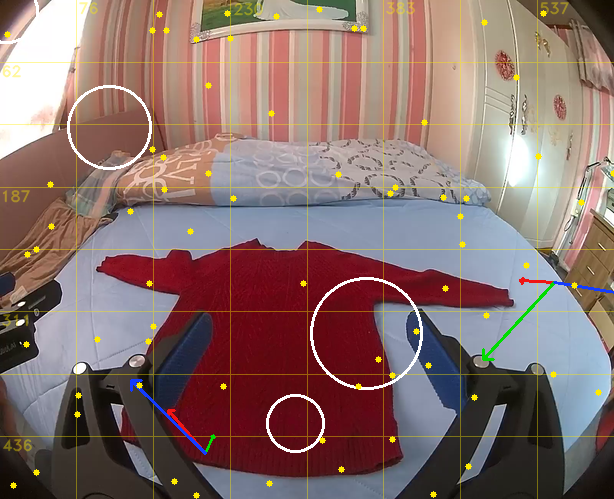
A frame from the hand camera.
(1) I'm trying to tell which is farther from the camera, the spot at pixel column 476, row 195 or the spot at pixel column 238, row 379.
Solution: spot at pixel column 476, row 195
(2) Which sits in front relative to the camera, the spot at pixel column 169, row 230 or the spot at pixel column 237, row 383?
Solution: spot at pixel column 237, row 383
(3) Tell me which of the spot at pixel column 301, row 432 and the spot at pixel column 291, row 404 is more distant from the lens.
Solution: spot at pixel column 291, row 404
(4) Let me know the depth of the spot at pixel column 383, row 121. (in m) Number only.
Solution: 1.588
